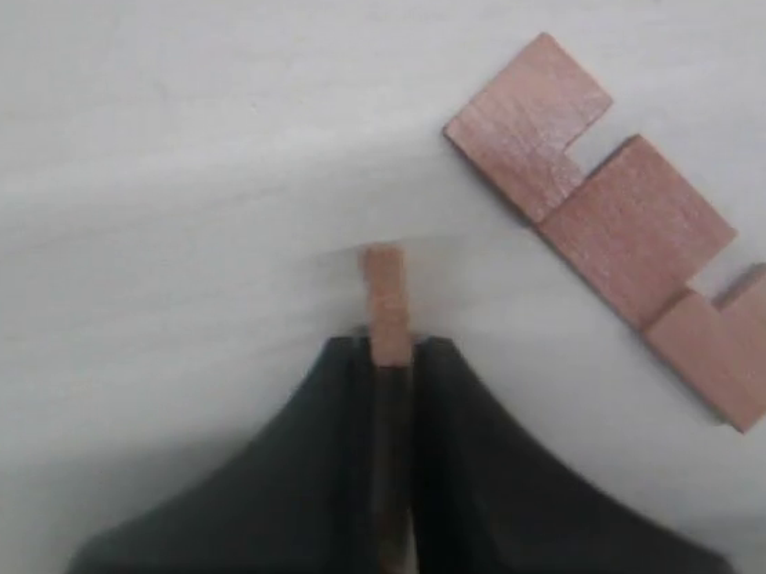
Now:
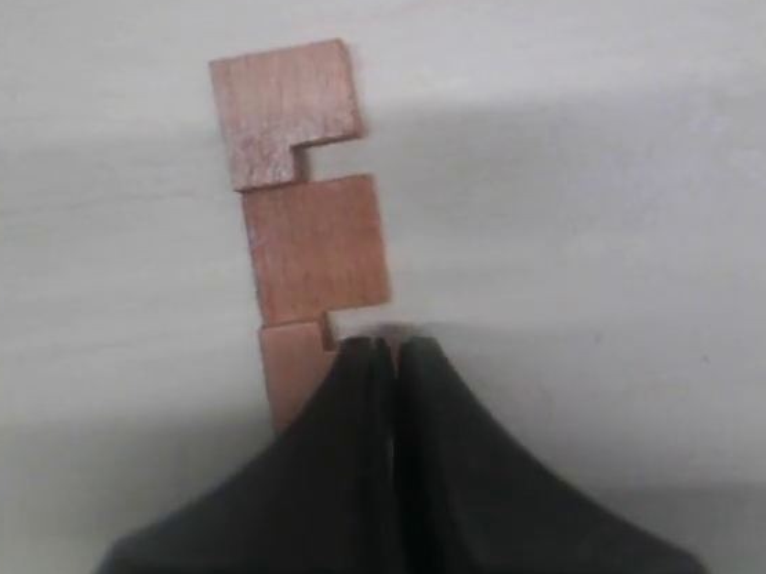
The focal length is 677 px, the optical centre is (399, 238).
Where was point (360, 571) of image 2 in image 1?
on the gripper
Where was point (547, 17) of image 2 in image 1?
out of view
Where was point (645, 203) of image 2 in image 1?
out of view
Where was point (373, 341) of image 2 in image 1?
on the gripper
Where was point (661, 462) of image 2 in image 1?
out of view
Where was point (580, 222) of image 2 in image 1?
out of view
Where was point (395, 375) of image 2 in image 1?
on the gripper
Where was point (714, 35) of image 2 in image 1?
out of view
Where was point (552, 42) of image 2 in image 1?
out of view
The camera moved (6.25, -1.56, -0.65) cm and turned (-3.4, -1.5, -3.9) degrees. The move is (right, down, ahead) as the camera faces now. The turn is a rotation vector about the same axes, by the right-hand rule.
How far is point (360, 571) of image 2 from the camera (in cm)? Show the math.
Same point in image 1: it moves with the camera, so can't triangulate
Depth ≈ 5.2 cm
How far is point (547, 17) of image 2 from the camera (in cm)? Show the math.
Same point in image 1: out of view, so can't triangulate
Depth ≈ 12.2 cm
